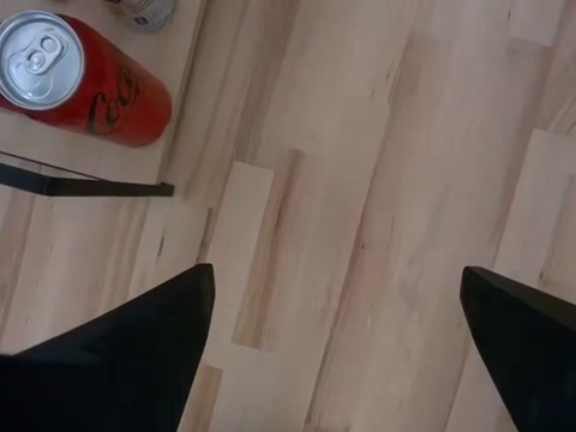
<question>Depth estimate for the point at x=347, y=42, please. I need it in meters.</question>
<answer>It's 0.371 m away.</answer>
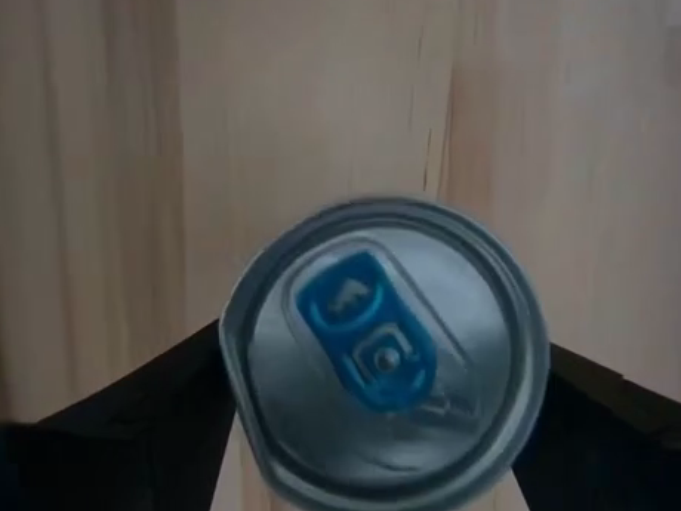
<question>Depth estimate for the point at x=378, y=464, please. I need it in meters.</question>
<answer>It's 0.079 m away.</answer>
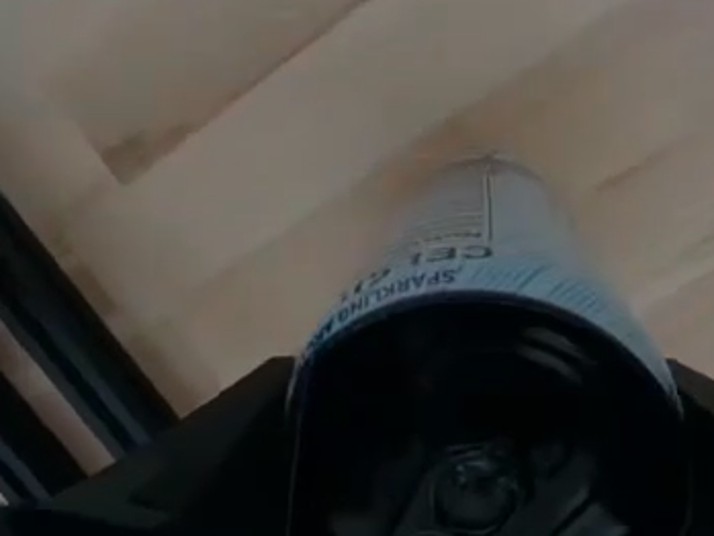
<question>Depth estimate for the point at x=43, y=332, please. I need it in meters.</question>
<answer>It's 0.264 m away.</answer>
